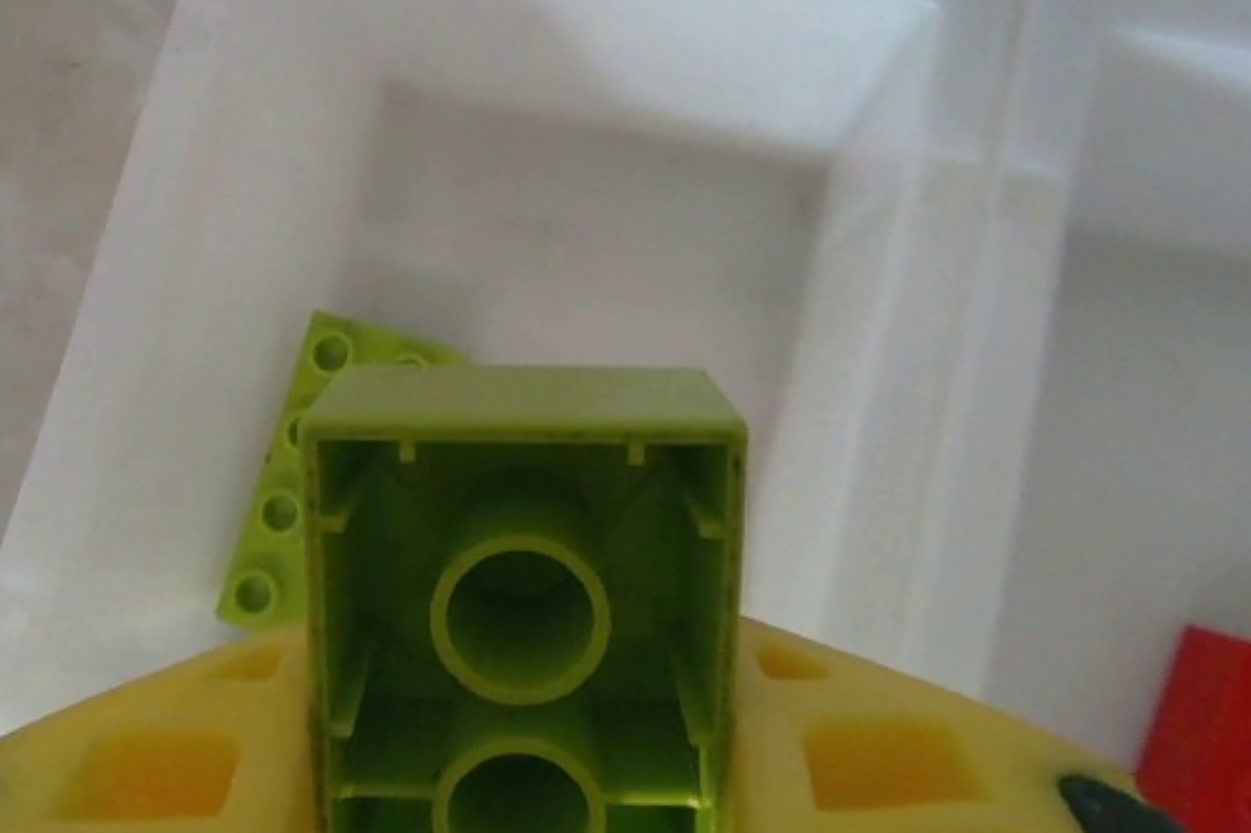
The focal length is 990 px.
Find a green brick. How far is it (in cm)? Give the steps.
Pixel: (527, 529)
Opposite edges: (313, 630), (733, 630)
Span in pixels = 733 − 313 = 420 px
Actual span ≈ 3.1 cm
Depth = focal length × actual span ÷ span in pixels = 990 × 3.1 ÷ 420 = 7.3 cm
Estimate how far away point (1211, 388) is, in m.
0.194
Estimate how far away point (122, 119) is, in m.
0.237
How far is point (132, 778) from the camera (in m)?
0.065
